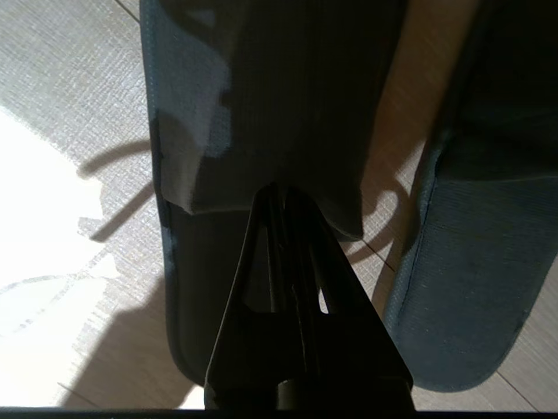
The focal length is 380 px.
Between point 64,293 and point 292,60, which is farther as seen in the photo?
point 64,293

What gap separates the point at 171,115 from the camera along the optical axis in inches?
6.29

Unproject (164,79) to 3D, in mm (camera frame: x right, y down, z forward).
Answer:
(-49, -55, 155)

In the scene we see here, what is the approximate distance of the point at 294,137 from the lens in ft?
0.535

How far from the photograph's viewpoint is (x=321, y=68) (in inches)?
6.09

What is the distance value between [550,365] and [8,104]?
1.110 feet

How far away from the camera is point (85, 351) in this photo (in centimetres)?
20.9

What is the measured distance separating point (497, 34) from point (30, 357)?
29.0 centimetres

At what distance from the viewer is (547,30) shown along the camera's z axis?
160mm

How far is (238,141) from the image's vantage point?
0.159 metres

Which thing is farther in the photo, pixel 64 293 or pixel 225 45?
pixel 64 293

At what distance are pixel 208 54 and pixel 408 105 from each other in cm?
9.3

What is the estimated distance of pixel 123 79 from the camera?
0.518 feet

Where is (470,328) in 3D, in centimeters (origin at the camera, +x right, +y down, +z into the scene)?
(10.8, 6.7, 21.8)

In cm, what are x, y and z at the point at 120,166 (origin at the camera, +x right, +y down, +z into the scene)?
(-7.5, -2.1, 17.2)

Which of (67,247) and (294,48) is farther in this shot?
(67,247)

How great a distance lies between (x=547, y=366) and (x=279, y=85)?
0.246 m

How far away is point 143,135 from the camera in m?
0.168

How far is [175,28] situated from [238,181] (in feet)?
0.219

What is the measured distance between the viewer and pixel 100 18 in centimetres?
14.8

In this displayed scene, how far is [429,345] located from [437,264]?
0.054 meters
